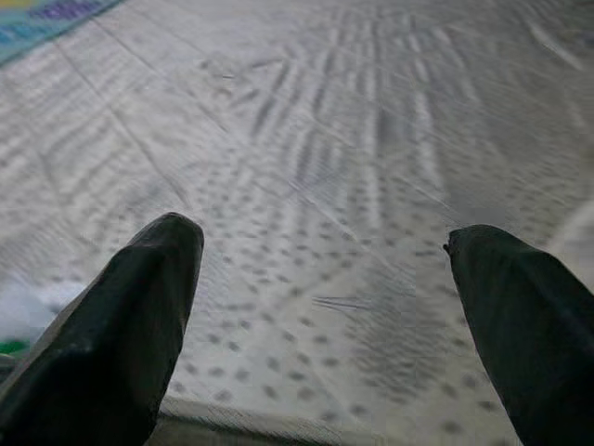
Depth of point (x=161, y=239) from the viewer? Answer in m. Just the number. 0.082
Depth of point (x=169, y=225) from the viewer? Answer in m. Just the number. 0.091
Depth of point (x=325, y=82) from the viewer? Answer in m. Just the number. 0.557
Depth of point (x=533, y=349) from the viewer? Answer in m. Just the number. 0.069
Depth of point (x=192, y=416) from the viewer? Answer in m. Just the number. 0.228
